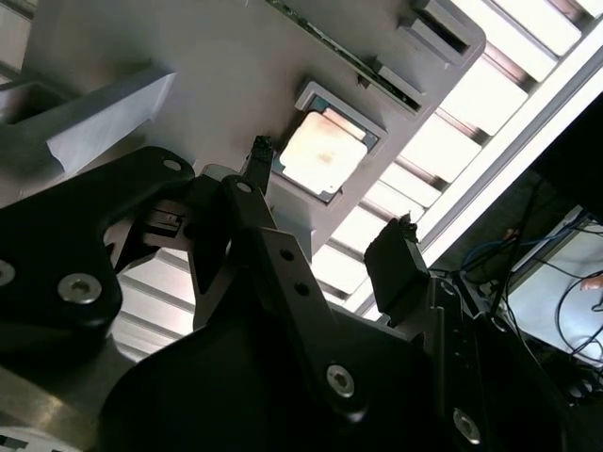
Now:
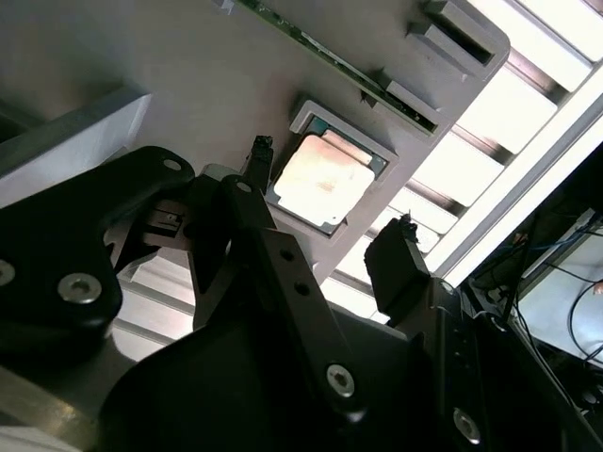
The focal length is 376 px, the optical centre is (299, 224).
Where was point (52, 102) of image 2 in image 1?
[88, 77]
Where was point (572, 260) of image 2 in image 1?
[560, 256]
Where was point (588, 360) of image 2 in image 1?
[574, 354]
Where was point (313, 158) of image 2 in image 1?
[314, 133]
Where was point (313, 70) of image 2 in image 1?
[316, 55]
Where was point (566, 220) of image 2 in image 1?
[555, 217]
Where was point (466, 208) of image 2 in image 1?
[449, 184]
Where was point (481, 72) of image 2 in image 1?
[460, 60]
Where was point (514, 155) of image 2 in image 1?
[491, 137]
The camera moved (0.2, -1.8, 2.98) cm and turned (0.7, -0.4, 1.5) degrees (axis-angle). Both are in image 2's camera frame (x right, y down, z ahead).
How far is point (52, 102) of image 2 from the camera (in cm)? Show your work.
Same point in image 1: (88, 77)
Lens distortion: small
With the camera's turn undone = (88, 77) rotated by (-0.7, 0.4, -1.5) degrees = (89, 88)
Disparity in x = 89 - 52 = 37 px
Pixels from centre = 89 - 299 = -210 px
Depth = (focal length * move right - pixels from centre * move ahead) / disparity = (376 * 0.2 - (-210) * 2.98) / 37 = (75.2 - (-625.8)) / 37 = 701 / 37 = 18.9 cm
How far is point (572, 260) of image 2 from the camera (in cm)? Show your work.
Same point in image 1: (560, 256)
Lens distortion: small
With the camera's turn undone = (560, 256) rotated by (-0.7, 0.4, -1.5) degrees = (565, 254)
Disparity in x = 565 - 572 = -7 px, too small to triangulate
Estimated depth: about 112.8 cm
